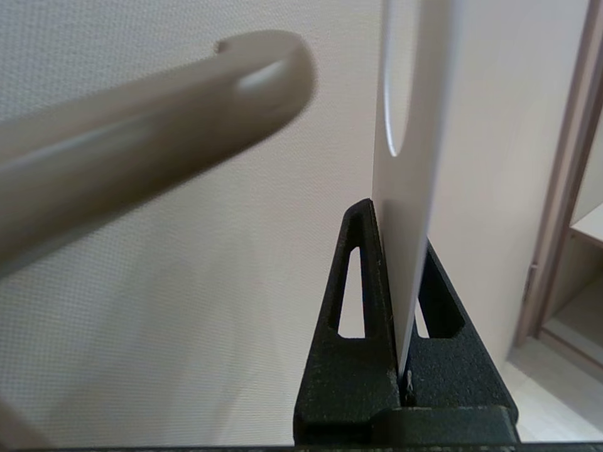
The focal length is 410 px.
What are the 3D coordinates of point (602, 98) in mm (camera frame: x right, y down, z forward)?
(522, -223, 663)

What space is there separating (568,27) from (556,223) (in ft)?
1.335

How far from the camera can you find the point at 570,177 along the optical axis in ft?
2.469

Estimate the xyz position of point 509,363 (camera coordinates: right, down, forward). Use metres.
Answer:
(0.539, 0.359, 1.011)

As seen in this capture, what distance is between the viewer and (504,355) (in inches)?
39.06

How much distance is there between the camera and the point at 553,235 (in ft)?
2.745

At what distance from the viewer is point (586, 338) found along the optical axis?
967 mm

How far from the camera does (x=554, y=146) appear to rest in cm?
71.1

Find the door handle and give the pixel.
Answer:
(127, 144)

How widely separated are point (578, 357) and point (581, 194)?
0.461 metres

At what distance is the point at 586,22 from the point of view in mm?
609

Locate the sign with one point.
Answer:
(406,208)

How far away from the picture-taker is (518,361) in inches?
39.99

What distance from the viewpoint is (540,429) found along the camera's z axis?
89.7 centimetres

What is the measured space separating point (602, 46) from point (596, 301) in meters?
0.719
